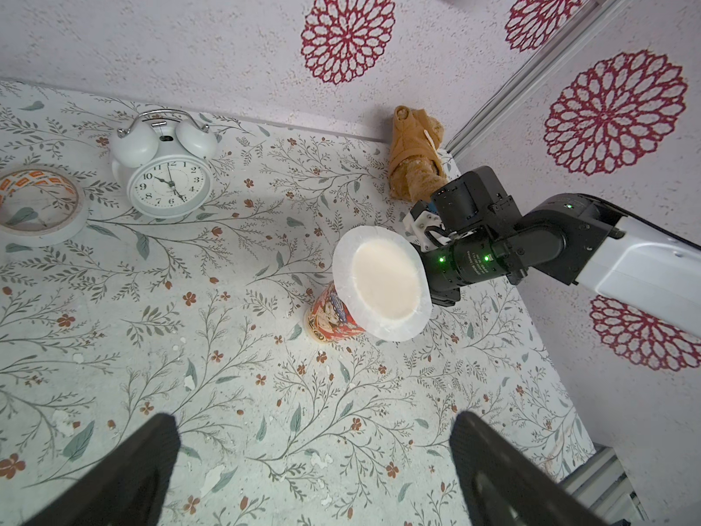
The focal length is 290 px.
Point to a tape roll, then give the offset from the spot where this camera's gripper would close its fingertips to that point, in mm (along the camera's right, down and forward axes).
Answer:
[35, 205], offset (-368, -115, 219)

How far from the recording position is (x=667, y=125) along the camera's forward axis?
570mm

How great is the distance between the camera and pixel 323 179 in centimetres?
55.8

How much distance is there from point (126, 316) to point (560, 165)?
0.86 metres

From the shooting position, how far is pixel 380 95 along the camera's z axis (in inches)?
25.55

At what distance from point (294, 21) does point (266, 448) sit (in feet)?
1.92

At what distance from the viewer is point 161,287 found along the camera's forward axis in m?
0.35

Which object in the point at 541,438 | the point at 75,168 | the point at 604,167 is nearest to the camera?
the point at 75,168

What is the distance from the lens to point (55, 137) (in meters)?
0.36

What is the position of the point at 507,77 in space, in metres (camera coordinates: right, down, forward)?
(0.366, -0.410, 0.732)

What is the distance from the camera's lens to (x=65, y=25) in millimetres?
359

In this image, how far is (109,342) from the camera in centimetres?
30.3

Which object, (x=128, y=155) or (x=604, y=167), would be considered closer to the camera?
(x=128, y=155)

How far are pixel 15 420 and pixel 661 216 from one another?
963mm

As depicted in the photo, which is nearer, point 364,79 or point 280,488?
point 280,488

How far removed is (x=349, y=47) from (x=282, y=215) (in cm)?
31.8

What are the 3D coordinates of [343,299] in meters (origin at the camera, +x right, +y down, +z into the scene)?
(-0.009, 0.034, 0.293)

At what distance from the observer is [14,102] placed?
0.35 m
